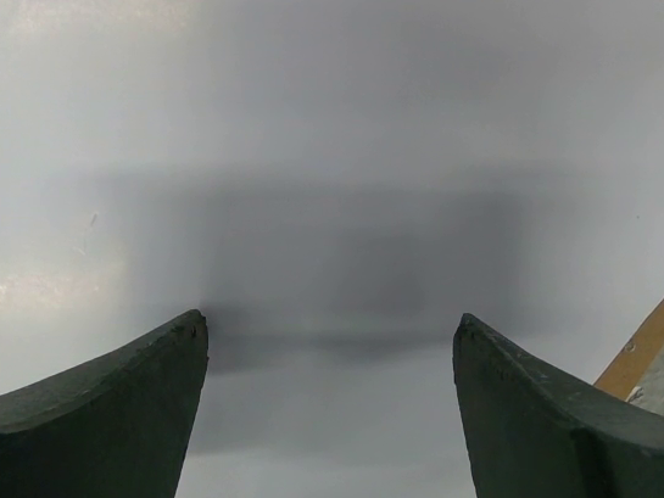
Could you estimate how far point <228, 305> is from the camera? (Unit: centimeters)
About 15.4 centimeters.
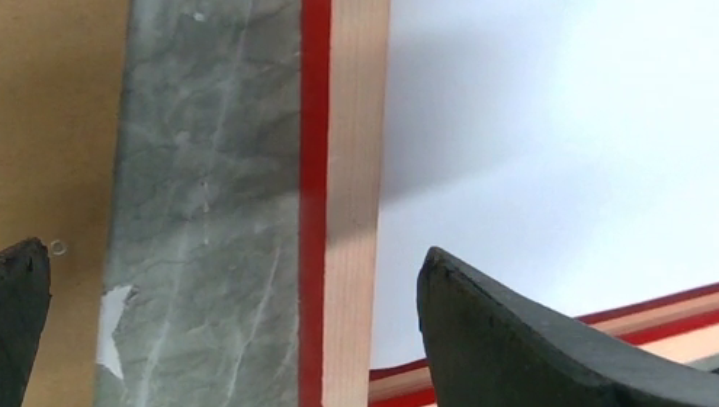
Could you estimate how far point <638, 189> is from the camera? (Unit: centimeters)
About 25.6 centimeters.
